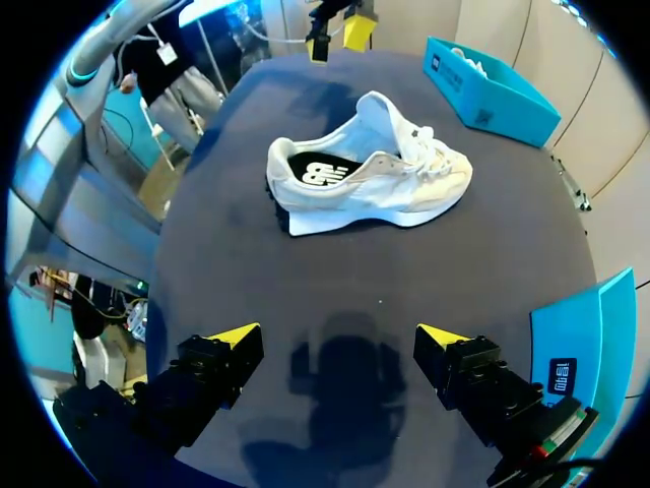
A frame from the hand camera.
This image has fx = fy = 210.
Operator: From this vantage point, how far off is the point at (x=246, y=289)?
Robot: around 0.266 metres
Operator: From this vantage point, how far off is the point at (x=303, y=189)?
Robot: around 0.214 metres
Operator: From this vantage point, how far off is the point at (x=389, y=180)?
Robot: around 0.213 metres
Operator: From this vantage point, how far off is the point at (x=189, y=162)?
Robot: around 0.375 metres
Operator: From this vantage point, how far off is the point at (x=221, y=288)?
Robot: around 0.267 metres
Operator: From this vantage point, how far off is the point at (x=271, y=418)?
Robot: around 0.202 metres
